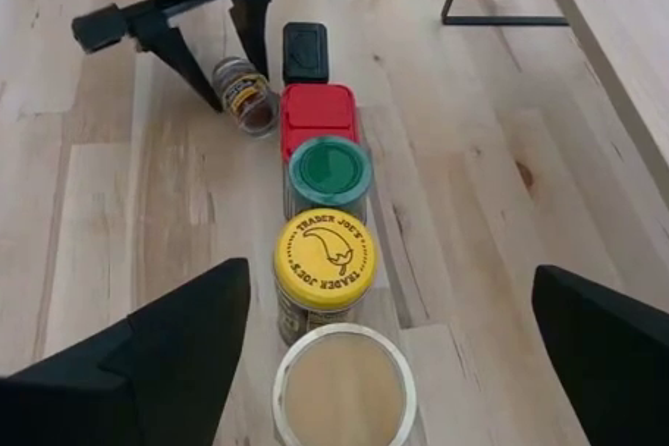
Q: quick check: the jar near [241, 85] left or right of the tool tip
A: Going by the photo, left.
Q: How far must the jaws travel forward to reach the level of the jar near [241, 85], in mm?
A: Around 275 mm forward.
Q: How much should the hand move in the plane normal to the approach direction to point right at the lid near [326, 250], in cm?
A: The gripper should go 2.2 cm to the left and 4.3 cm down.
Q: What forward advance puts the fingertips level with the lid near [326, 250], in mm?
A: The lid near [326, 250]: 104 mm.
